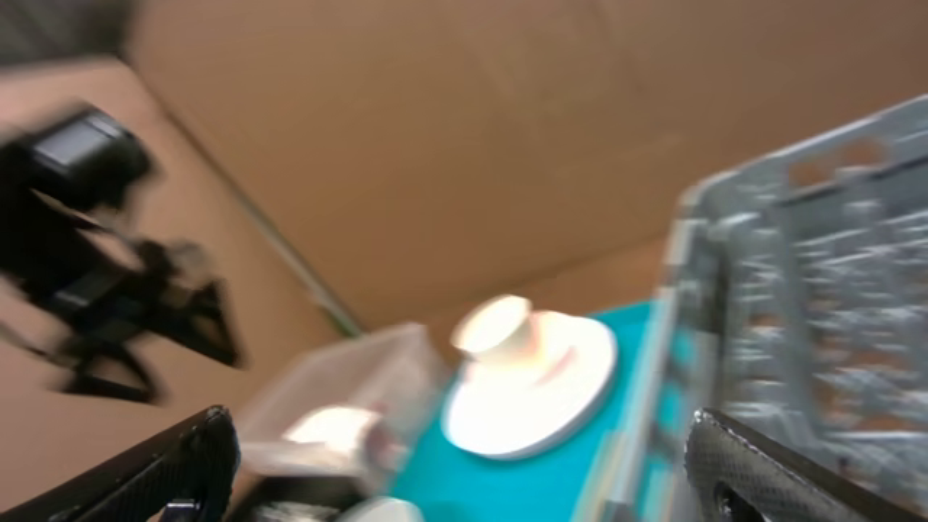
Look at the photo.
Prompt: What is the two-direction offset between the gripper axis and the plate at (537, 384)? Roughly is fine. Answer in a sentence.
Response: Go 0.07 meters to the right and 0.21 meters down.

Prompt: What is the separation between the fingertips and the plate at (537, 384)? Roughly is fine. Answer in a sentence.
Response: The gap is 0.34 meters.

